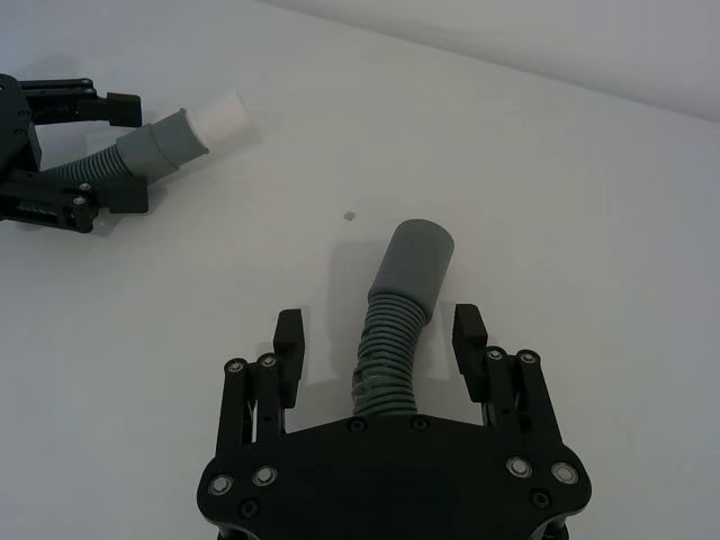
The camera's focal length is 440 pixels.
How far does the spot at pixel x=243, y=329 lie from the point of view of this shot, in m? 0.203 meters.
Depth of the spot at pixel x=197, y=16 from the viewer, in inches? 14.2 inches.
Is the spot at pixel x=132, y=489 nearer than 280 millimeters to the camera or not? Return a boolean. True
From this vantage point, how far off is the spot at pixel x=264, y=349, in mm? 197 millimeters.
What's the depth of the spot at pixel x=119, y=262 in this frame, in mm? 227 millimeters.
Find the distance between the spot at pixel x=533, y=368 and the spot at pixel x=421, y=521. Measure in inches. 2.8 inches.
